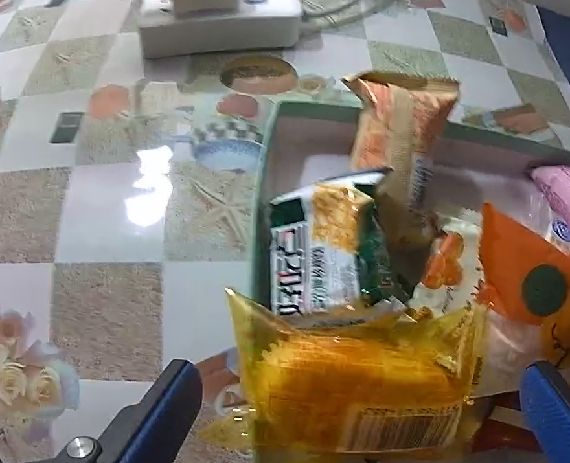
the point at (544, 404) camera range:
8 centimetres
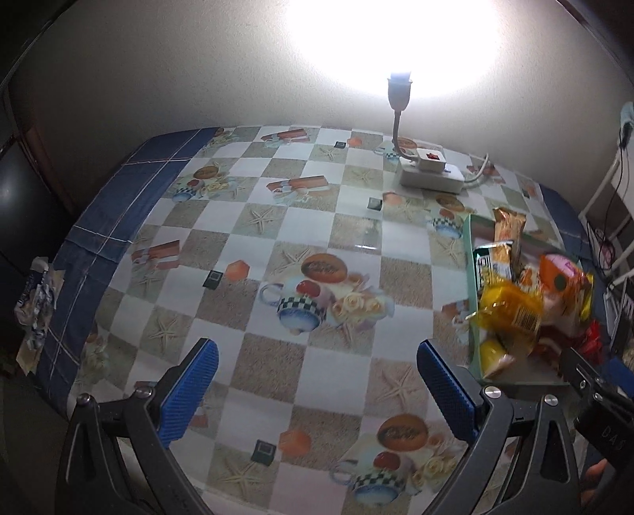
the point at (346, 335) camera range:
24 centimetres
